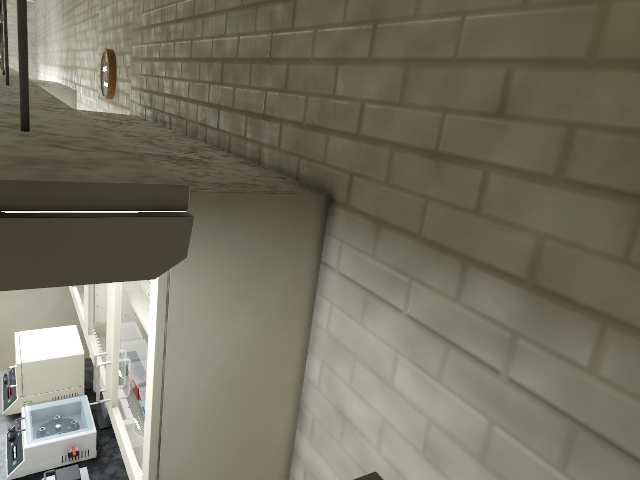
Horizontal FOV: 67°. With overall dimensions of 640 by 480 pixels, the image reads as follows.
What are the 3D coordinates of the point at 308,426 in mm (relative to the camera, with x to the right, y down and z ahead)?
(-28, 448, 1158)

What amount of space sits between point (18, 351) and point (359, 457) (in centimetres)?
197.4

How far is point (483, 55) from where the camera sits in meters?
0.705

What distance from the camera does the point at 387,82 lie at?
2.891ft

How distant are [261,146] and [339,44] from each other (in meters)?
0.403

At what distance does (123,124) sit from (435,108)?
1.505 m

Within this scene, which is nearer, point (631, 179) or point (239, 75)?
point (631, 179)

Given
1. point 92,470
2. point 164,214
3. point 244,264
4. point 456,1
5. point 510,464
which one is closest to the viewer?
point 164,214

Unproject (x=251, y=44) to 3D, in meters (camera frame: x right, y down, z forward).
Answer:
(-0.191, -0.546, 1.346)

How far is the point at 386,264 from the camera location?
901 millimetres

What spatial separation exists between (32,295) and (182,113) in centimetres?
275.2

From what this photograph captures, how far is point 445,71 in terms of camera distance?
766mm

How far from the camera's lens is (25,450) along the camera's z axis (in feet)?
6.163

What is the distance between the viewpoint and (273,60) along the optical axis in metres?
1.242

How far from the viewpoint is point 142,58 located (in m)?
2.360

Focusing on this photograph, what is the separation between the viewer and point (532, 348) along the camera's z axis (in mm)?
655

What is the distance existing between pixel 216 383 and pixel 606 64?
2.923ft

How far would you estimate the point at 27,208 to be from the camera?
1.137 feet

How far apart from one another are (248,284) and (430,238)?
0.398 m

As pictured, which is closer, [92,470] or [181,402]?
[181,402]

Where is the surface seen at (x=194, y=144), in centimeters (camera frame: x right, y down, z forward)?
(-41.4, -31.5, 158.9)

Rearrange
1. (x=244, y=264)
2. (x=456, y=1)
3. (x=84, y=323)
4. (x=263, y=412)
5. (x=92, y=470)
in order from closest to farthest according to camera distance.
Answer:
(x=456, y=1), (x=244, y=264), (x=263, y=412), (x=84, y=323), (x=92, y=470)

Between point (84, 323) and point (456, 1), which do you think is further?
point (84, 323)
